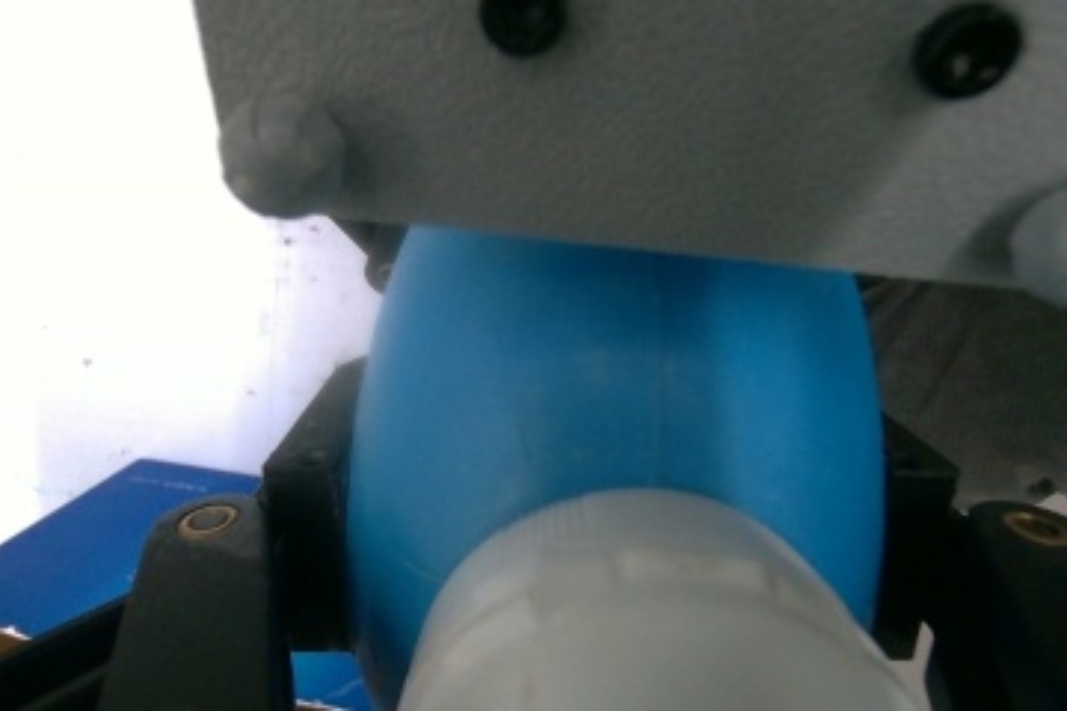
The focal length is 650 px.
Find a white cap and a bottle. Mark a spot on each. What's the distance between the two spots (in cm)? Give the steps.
White cap: pixel (653, 608), depth ≈ 4.7 cm
Bottle: pixel (609, 386), depth ≈ 6.4 cm
Difference in the image plane ≈ 1.6 cm
Depth difference = 6.4 − 4.7 = 1.7 cm
Distance = √(difference in the image plane² + depth difference²) = √(1.6² + 1.7²) = 2.3 cm
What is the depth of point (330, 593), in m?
0.08
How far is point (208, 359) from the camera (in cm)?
38.1
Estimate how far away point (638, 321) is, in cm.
6.6
